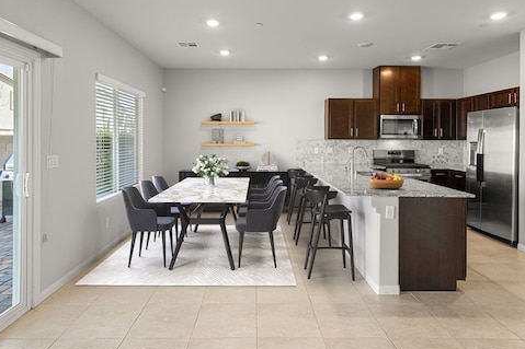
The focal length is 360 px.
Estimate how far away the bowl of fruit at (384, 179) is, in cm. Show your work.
Endpoints: (369, 180), (403, 181)
True size ≈ 33.0 cm
Size in the image = √((403 − 369)² + (181 − 180)²) = 34 px
Distance from the camera = focal length × true size ÷ size in the image = 360 × 33.0 ÷ 34 = 349.4 cm
